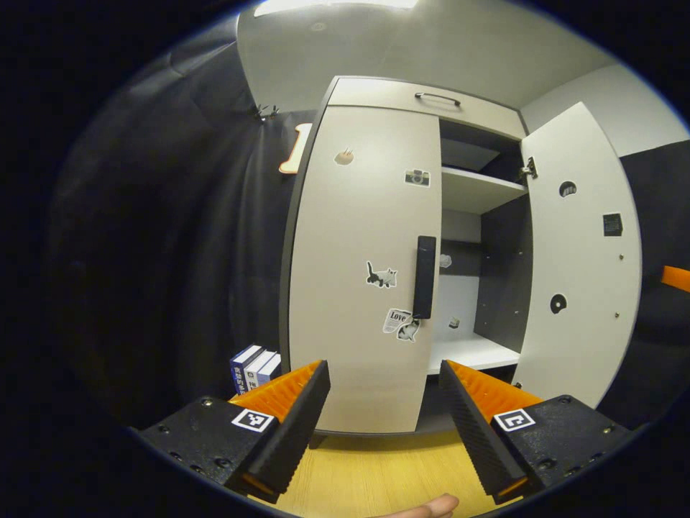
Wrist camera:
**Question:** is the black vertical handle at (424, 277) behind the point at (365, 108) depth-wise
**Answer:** no

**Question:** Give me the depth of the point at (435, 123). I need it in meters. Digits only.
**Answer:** 0.378

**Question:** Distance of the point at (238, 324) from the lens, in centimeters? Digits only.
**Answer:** 81.0

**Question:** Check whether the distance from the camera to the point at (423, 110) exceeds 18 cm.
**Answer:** yes

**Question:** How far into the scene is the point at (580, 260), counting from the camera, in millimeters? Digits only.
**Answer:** 247

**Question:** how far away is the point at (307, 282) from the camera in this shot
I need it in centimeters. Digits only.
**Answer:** 36.6

